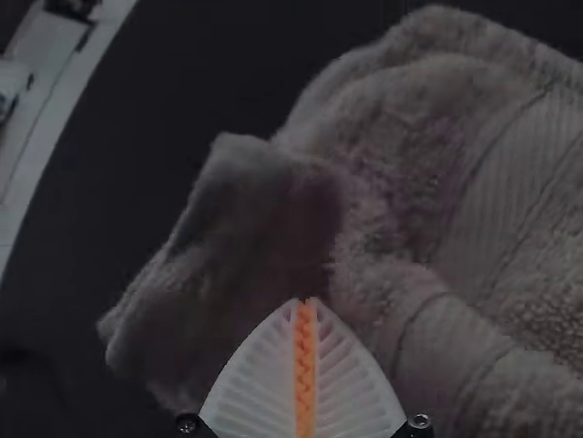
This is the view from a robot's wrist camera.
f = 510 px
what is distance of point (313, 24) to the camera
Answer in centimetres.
21.5
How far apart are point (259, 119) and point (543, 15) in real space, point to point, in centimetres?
13.2
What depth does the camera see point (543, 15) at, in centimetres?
13.4
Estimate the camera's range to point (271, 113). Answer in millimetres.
213
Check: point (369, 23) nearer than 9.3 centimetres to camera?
nope
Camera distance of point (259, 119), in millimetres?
217
